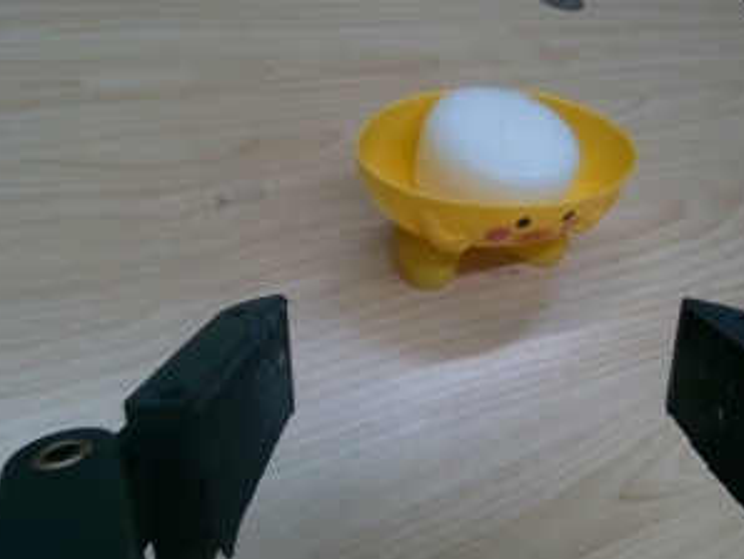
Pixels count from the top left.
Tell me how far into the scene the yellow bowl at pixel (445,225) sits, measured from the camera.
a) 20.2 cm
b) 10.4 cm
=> a
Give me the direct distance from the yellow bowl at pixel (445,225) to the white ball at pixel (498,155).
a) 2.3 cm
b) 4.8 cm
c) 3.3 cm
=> c
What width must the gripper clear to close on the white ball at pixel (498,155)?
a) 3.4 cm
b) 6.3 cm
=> b
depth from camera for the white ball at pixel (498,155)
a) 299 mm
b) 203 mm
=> b
